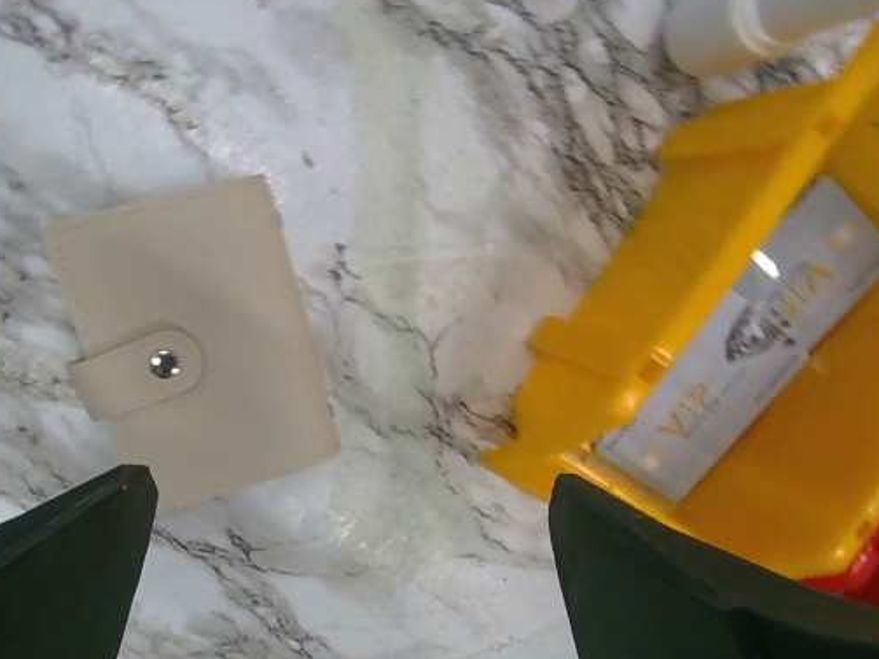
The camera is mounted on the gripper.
After going 2 inches forward, am I still short of the cream-tan leather bifold card holder located at x=200, y=366? Return a boolean.
True

How far is the yellow plastic bin located at x=801, y=492 from me, looking through this camera? Reply in plain English.
That's 10.5 inches.

is the yellow plastic bin located at x=801, y=492 more right than the gripper fingers
Return a boolean.
True

The gripper needs to line up with the cream-tan leather bifold card holder located at x=200, y=366; what side-to-side move does that take? Reply in plain English.
2.1 inches left.

